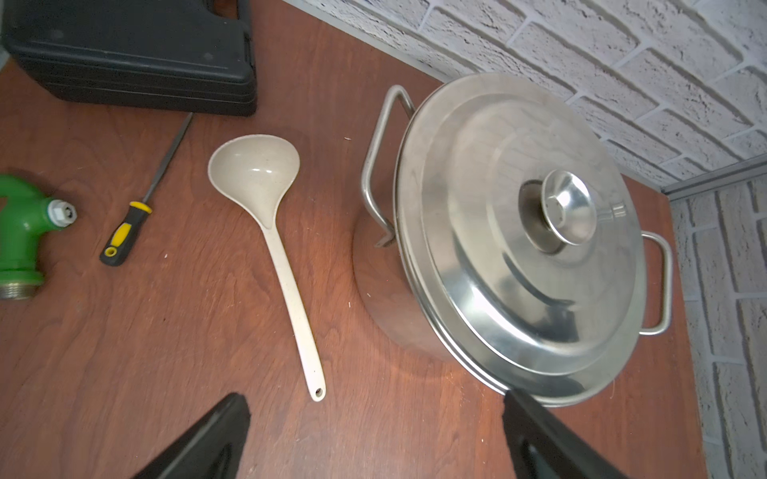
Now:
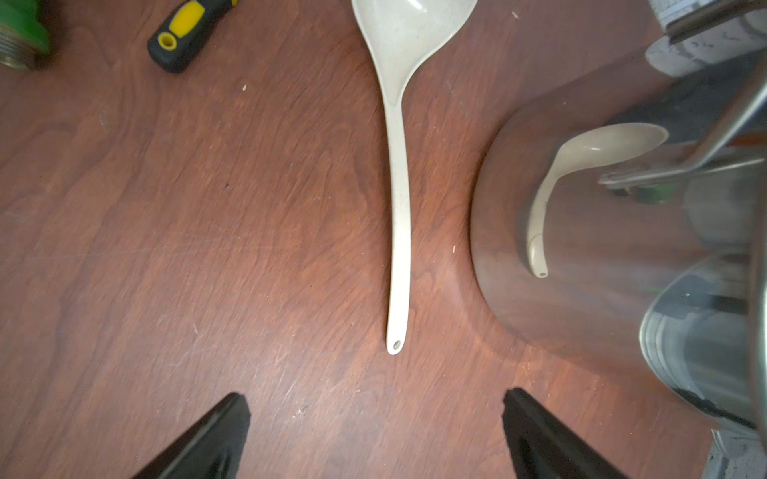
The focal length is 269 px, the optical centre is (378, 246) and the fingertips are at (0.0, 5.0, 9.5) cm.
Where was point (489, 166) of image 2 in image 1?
[358, 237]
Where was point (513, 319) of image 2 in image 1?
[421, 344]
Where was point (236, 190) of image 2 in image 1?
[171, 320]
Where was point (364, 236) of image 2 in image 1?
[273, 319]
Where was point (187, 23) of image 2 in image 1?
[121, 237]
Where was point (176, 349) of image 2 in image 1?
[145, 446]
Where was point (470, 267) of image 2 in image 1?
[367, 313]
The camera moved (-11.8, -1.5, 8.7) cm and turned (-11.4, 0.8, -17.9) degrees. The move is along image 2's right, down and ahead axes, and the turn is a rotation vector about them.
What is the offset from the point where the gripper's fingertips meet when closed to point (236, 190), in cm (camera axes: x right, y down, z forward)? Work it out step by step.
Same point in image 1: (171, 320)
Lens distortion: small
Without the rotation = (171, 320) rotated by (11.4, -0.8, 17.9) degrees = (163, 199)
Parallax in x = 163 - 236 = -73 px
Pixels from centre = 163 - 378 = -215 px
Depth = (focal length × move right - pixels from centre × move ahead) / parallax = (269 × (-11.8) - (-215) × 8.7) / (-73) = (-3174.2 - (-1870.5)) / (-73) = -1303.7 / (-73) = 17.9 cm
Right of the camera ≈ -9.4 cm
Down from the camera ≈ -3.5 cm
From the fingertips = (right, down, depth) - fingertips = (-9.4, -3.5, 17.9) - (0.0, 5.0, 9.5) = (-9.4, -8.5, 8.4) cm
Between the fingers? no
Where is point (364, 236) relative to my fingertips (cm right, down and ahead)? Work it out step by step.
Same point in image 1: (273, 319)
Lens distortion: small
Without the rotation = (273, 319) rotated by (11.4, -0.8, 17.9) degrees = (262, 230)
Parallax in x = 262 - 364 = -102 px
Pixels from centre = 262 - 378 = -116 px
Depth = (focal length × move right - pixels from centre × move ahead) / parallax = (269 × (-11.8) - (-116) × 8.7) / (-102) = (-3174.2 - (-1009.2)) / (-102) = -2165 / (-102) = 21.2 cm
Right of the camera = (x - centre x) × depth / focal length = (364 - 378) × 21.2 / 269 = -1.1 cm
Down from the camera = (y - centre y) × depth / focal length = (236 - 246) × 21.2 / 269 = -0.8 cm
From the fingertips = (right, down, depth) - fingertips = (-1.1, -0.8, 21.2) - (0.0, 5.0, 9.5) = (-1.1, -5.8, 11.7) cm
Between the fingers? no
